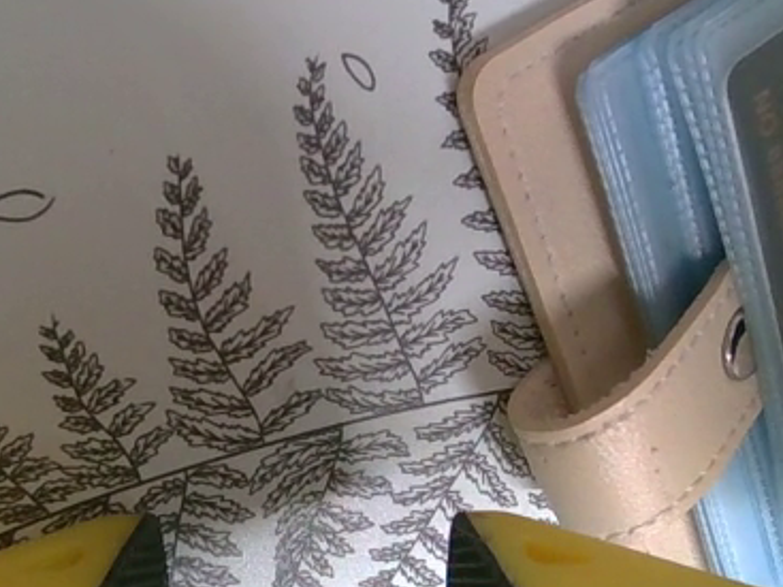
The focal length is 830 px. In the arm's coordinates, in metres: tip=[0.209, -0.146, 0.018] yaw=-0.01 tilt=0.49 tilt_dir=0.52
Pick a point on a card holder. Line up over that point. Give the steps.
Card holder: at (628, 425)
Going straight down, the gripper lands at: (281, 518)
Error right in the picture ≈ 0.037 m
Error up in the picture ≈ 0.011 m
Picture right, in the arm's axes = (cos(yaw), sin(yaw)) = (cos(-0.01), sin(-0.01)) = (1.000, -0.010)
Picture up, in the arm's axes = (-sin(yaw), cos(yaw)) = (0.010, 1.000)
Move = error right * picture right + error up * picture up = 0.037 * (1.000, -0.010) + 0.011 * (0.010, 1.000) = (0.037, 0.011) m
Target = tip + move = (0.209, -0.146) + (0.037, 0.011) = (0.246, -0.135) m
Distance to move = sqrt(0.037^2 + 0.011^2) = 0.039 m
Lined up before the move (within 0.02 m)? 0.039 >= 0.02, so no
